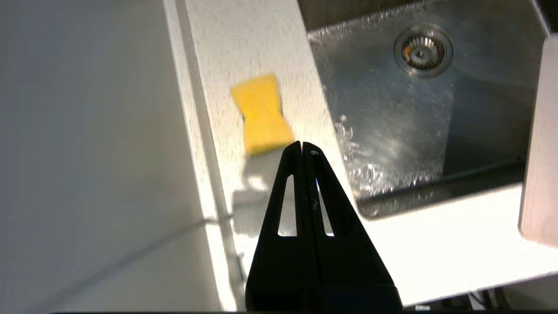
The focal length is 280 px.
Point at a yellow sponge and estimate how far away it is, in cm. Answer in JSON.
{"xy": [268, 134], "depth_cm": 34.5}
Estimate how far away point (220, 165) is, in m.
0.370
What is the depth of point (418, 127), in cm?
53.4
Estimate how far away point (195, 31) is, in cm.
40.6
